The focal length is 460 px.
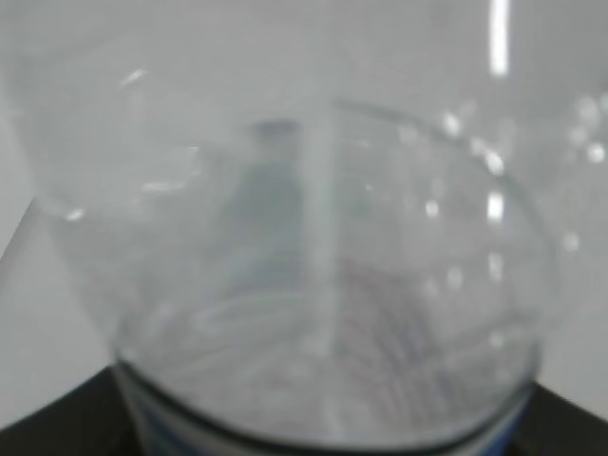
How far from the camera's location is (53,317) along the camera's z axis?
410 mm

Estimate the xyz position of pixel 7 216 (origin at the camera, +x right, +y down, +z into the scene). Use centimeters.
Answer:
(-28.9, 0.5, 45.4)

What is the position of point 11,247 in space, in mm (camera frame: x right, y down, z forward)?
(-288, 36, 460)

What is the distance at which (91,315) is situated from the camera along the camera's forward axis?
0.410m

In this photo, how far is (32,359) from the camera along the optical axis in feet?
1.265

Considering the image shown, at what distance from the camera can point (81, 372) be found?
37.6cm

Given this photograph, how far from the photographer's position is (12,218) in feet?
1.516

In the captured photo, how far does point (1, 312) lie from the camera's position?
0.416 metres

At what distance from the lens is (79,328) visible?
0.402 meters

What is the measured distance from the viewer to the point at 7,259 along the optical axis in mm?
451

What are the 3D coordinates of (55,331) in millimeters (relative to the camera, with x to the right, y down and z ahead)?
(-214, 103, 401)

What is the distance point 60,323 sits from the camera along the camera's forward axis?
15.99 inches
